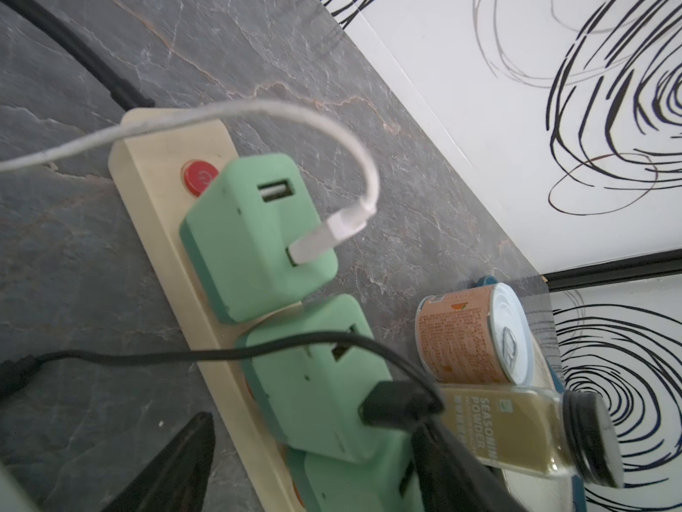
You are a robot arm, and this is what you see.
If a box is put right beside the green charger at pixel (253, 212) on its right-hand side in the picture, is it horizontally closer to the can at pixel (472, 329) than the green charger at pixel (253, 212) is?
(1) no
(2) yes
2
In a depth map from this camera where larger values mean farther, would the green charger at pixel (253, 212) have a larger value than the can at pixel (472, 329)?
(1) no
(2) yes
1
After rotating the image a quarter turn to the right, would the green charger at pixel (253, 212) sit below or above the spice jar at pixel (531, 431)?
(1) above
(2) below
1
Would cropping away the right half of the photo leave the can at pixel (472, 329) in it?
(1) no
(2) yes
1
Does the beige power strip at pixel (148, 158) fail to be nearer the lens than the can at pixel (472, 329)?
(1) no
(2) yes
1
